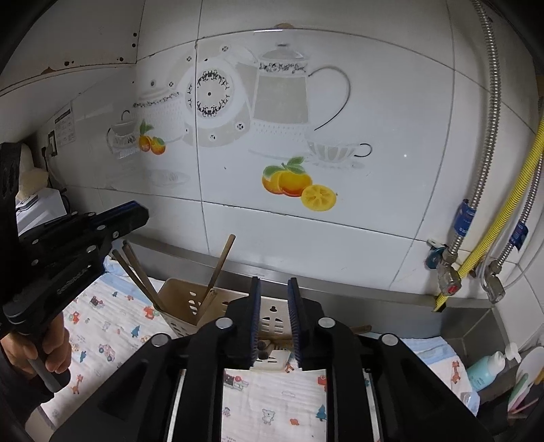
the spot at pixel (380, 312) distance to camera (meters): 0.319
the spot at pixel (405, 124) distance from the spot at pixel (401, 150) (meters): 0.033
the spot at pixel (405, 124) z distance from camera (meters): 0.184
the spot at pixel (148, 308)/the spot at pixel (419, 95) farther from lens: spot at pixel (148, 308)
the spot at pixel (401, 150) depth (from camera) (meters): 0.202
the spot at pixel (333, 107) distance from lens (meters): 0.200
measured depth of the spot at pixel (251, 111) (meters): 0.225
